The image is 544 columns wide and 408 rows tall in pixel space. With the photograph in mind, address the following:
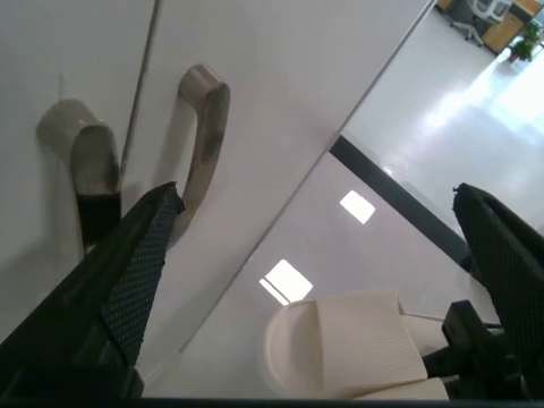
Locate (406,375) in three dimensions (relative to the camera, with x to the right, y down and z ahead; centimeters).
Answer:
(9.9, 12.7, 26.6)

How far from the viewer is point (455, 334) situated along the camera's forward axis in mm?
297

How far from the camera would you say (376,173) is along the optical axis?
1799 millimetres

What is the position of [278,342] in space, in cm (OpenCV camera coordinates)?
(0.5, 10.9, 29.0)

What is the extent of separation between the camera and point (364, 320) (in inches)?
11.76

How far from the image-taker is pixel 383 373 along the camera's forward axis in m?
0.27

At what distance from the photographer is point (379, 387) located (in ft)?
0.86

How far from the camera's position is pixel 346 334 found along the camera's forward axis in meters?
0.29

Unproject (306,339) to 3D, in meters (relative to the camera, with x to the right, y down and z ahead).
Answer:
(0.028, 0.108, 0.293)

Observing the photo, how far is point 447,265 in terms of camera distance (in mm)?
1562

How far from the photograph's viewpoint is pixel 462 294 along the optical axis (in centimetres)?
147.2

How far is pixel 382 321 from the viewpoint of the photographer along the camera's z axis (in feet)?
0.98
